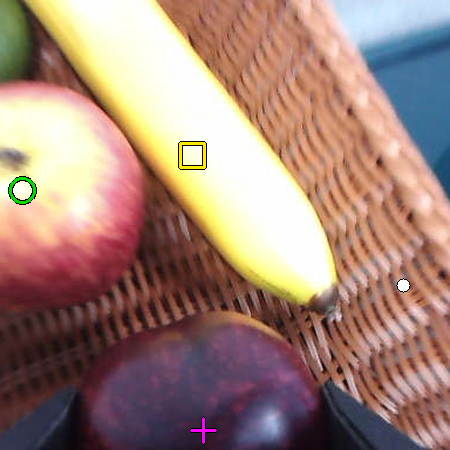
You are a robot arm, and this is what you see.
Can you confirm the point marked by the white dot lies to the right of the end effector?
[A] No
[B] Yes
B
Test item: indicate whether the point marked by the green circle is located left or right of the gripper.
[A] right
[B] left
B
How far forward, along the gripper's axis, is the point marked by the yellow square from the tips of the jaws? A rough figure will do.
3 inches
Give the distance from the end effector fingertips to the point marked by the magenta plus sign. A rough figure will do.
1 inch
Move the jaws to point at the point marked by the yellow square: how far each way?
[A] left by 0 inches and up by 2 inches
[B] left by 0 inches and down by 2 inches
A
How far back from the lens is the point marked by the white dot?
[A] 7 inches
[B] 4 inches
A
